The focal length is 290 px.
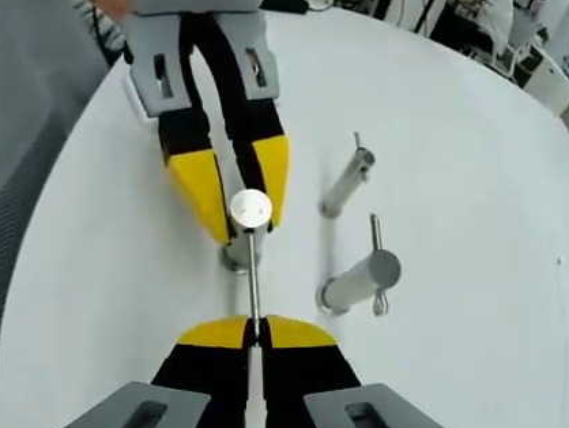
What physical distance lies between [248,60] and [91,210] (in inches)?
5.80

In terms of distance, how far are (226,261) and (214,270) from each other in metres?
0.010

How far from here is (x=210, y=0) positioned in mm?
117

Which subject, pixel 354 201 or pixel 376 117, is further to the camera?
pixel 376 117

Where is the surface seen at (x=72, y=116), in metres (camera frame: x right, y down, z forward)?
(-0.210, -0.095, 0.220)

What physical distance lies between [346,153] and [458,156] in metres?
0.158

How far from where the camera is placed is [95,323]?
0.461 feet

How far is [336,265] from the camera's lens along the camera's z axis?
0.197m

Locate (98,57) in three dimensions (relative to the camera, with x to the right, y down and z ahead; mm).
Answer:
(-201, -170, 235)

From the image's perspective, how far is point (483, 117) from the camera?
0.368 meters

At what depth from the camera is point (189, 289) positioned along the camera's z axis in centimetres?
16.7

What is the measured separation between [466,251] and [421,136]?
13.5 centimetres

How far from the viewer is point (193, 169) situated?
0.406 ft

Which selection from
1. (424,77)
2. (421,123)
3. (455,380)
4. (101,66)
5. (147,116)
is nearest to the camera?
(147,116)

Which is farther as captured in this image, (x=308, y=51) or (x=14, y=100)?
(x=308, y=51)

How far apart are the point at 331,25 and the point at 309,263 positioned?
1.282 feet

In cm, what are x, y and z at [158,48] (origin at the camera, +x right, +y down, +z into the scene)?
(-6.1, -8.2, 11.6)

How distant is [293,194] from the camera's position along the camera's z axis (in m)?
0.216

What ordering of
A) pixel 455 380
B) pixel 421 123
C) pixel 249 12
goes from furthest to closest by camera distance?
1. pixel 421 123
2. pixel 455 380
3. pixel 249 12

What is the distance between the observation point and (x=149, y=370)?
138 mm

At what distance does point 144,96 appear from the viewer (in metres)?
0.114

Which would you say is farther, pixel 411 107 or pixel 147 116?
pixel 411 107

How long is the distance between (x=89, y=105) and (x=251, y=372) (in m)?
0.265
